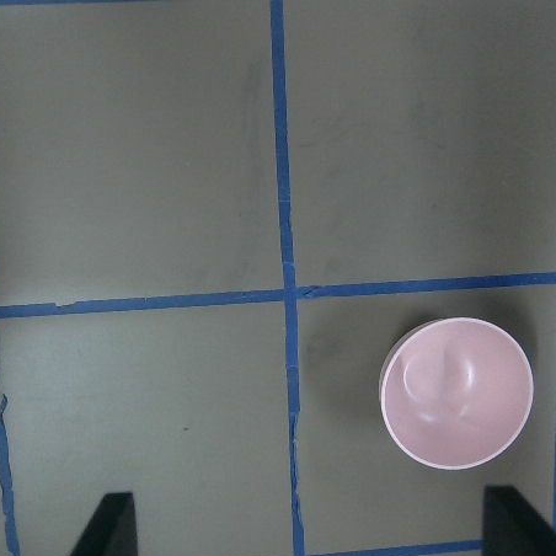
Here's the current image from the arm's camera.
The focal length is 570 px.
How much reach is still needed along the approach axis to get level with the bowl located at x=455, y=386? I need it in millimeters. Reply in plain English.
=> Depth-wise, along the approach, the bowl located at x=455, y=386 lies in front of the fingers by 318 millimeters.
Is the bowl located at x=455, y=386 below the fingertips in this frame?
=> No.
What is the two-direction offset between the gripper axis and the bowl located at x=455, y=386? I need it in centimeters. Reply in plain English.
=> To line the gripper up with the bowl located at x=455, y=386 in its own frame, it should move 14.7 centimeters to the right and 5.1 centimeters down.
